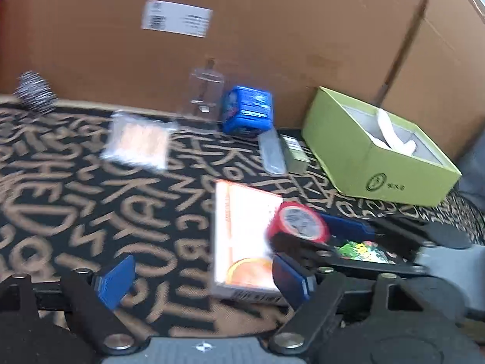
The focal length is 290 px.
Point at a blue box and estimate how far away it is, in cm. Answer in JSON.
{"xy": [246, 109], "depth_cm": 36.1}
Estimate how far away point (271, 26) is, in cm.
34.6
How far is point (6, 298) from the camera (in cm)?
7.5
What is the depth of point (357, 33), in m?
0.363
